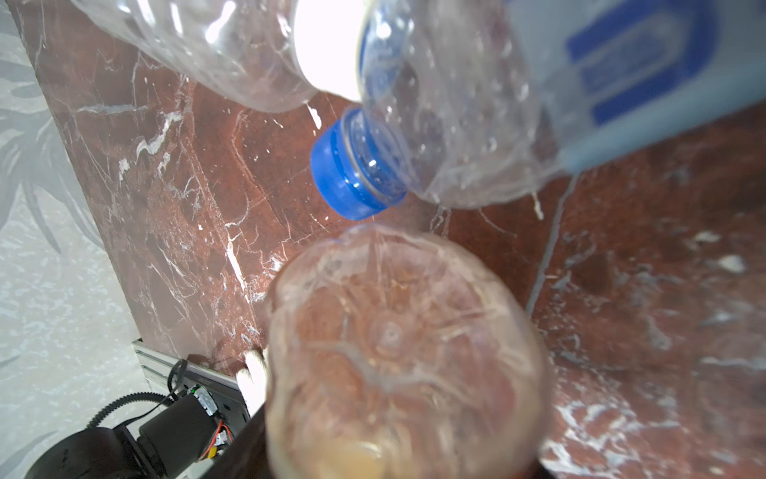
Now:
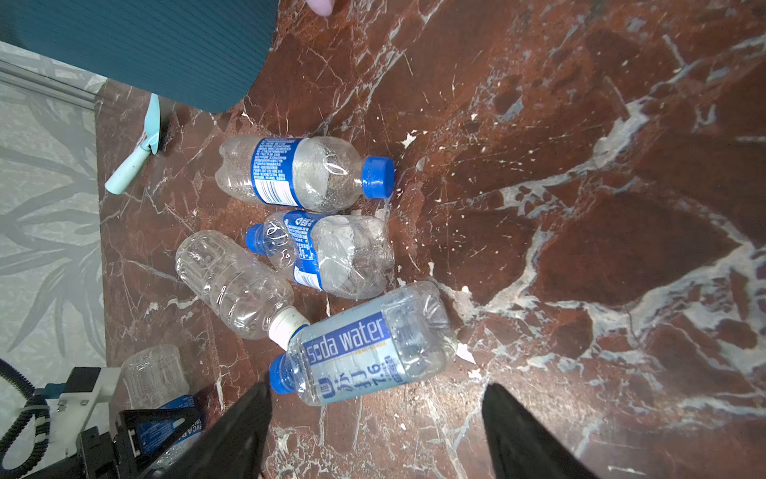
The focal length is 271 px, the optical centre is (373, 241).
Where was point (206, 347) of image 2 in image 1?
[201, 202]
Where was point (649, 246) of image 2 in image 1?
out of view
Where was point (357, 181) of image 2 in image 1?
out of view
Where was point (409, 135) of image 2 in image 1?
out of view
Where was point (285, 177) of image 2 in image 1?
out of view
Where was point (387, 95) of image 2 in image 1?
out of view
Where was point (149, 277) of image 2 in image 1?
[105, 122]
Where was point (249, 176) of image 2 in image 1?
out of view
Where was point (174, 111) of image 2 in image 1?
out of view
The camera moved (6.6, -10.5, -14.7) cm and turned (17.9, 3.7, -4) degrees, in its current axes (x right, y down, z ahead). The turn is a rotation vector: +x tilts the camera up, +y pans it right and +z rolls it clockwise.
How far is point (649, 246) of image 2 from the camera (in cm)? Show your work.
In image 1: out of view, so can't triangulate
Depth by eye ≈ 14.9 cm
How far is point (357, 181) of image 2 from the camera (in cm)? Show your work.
In image 1: out of view, so can't triangulate
Depth by eye ≈ 21.1 cm
